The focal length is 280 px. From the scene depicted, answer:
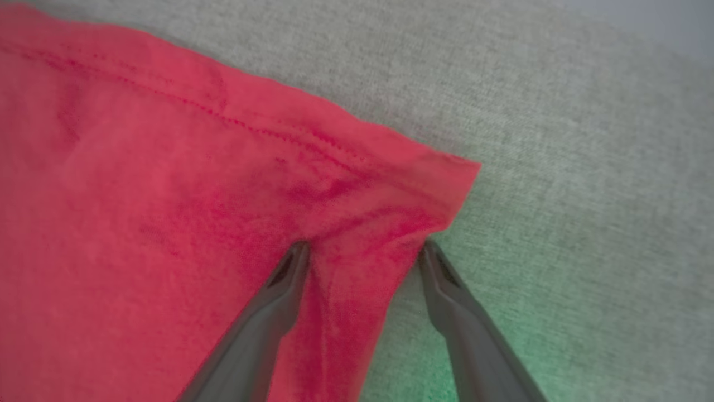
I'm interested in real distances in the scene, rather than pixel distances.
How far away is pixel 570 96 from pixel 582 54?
1.8 cm

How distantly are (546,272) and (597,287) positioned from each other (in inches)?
0.78

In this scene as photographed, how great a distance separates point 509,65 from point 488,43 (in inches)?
0.46

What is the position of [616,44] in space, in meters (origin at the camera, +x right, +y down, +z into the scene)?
(0.101, -0.061, 0.103)

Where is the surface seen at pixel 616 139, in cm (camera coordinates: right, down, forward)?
(9.8, -2.3, 10.1)

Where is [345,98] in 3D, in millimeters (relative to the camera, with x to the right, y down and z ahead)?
(-4, -40, 108)

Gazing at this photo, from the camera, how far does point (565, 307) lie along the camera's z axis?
10.0 centimetres

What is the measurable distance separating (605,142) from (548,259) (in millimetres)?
49

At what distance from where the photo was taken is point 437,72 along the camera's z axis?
106mm

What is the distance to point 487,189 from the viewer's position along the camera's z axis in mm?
103

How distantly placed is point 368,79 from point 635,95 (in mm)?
103

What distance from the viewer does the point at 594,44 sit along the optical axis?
0.338ft

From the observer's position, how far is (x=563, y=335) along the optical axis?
9.9cm

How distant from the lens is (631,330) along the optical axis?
0.320ft

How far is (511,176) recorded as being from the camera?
0.338 ft

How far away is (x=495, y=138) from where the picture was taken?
4.09 inches

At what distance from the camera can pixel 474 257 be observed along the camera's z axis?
0.102 meters
